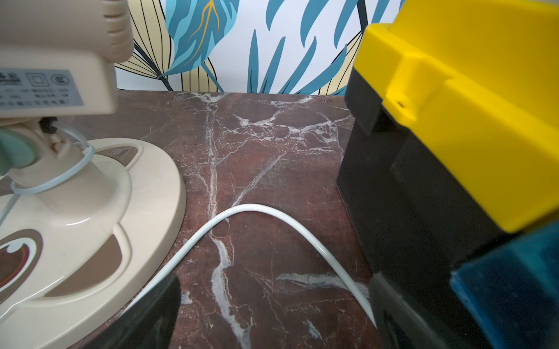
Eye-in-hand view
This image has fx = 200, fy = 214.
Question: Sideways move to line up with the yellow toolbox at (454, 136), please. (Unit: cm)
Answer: 7.3 cm to the right.

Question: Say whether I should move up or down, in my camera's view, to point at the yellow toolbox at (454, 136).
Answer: Needs to go up.

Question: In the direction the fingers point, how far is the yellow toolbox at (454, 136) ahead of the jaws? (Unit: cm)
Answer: 1.6 cm along the approach axis.

